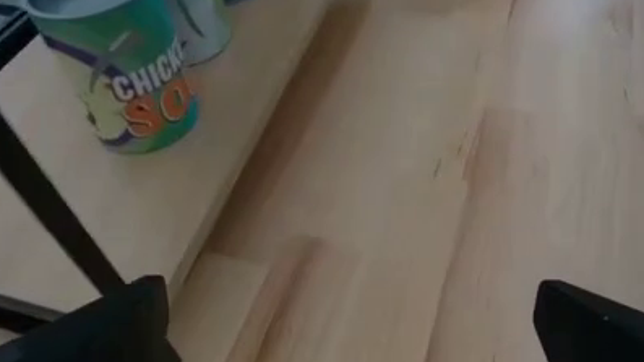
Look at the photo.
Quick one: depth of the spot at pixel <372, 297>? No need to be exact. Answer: 27 centimetres.
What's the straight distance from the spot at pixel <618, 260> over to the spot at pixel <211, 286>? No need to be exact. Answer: 21 centimetres.
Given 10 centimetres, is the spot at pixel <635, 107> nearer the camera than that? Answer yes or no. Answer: No.
